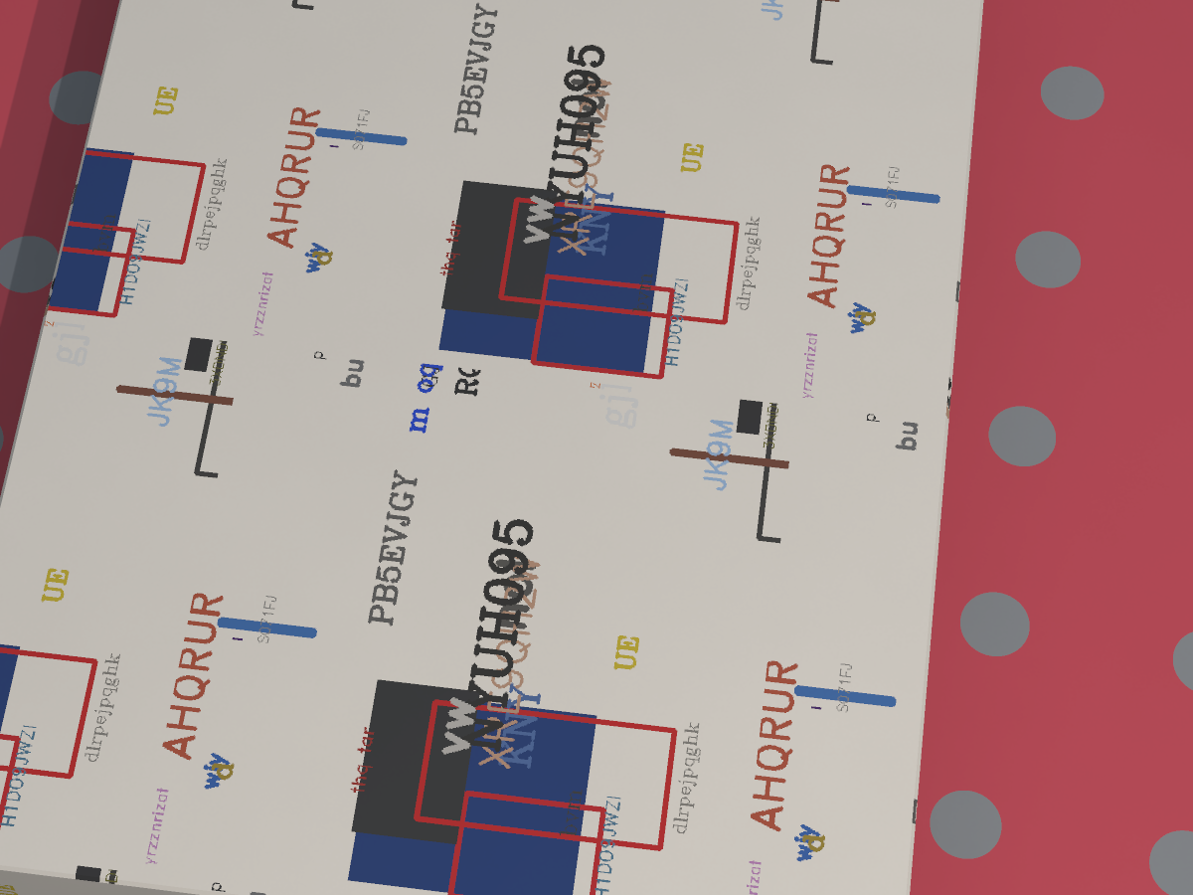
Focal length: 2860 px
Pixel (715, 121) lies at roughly 67.3 centimeters from the camera.
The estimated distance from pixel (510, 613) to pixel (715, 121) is 13.3 centimeters.
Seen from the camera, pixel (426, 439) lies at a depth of 63.7 centimeters.
